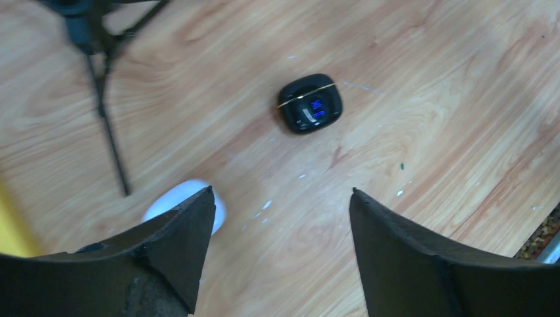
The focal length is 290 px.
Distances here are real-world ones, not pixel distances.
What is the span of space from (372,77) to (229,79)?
13.2cm

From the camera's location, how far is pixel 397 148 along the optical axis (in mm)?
269

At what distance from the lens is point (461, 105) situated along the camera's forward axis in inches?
11.33

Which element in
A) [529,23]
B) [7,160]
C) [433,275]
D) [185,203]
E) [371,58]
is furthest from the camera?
[529,23]

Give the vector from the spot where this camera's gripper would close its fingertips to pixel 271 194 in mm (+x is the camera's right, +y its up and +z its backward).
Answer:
(-10, -11, -90)

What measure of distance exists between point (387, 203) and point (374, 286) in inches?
6.52

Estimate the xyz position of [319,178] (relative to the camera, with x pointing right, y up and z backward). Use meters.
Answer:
(0.031, -0.015, -0.250)

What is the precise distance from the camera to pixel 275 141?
0.795ft

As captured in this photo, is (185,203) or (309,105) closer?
(185,203)

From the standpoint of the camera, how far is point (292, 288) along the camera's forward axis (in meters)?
0.240

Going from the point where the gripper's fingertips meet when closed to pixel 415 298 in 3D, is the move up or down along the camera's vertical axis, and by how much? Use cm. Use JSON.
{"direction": "down", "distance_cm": 2.0}

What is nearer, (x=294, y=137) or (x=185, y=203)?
(x=185, y=203)

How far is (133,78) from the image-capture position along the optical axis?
0.719 feet

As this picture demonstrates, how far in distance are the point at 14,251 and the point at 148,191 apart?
0.285 feet

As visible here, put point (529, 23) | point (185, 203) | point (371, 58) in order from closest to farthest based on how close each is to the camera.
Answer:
1. point (185, 203)
2. point (371, 58)
3. point (529, 23)

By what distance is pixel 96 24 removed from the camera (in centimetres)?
15.9

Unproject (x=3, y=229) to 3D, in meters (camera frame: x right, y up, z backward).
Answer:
(-0.182, -0.044, -0.183)

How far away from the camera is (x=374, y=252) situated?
0.360 feet

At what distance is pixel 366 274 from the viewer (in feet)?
0.387

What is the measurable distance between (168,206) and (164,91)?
0.299 ft

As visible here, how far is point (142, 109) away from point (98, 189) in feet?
0.222

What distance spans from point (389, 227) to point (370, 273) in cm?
2.9

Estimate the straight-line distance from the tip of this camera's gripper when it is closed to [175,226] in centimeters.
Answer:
6.5

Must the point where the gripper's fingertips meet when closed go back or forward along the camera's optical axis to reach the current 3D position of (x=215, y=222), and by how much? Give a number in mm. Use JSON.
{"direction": "forward", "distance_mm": 61}

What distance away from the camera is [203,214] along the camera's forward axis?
0.423ft

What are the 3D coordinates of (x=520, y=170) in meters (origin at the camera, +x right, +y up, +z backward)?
(0.252, -0.010, -0.301)

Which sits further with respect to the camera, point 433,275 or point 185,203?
point 185,203
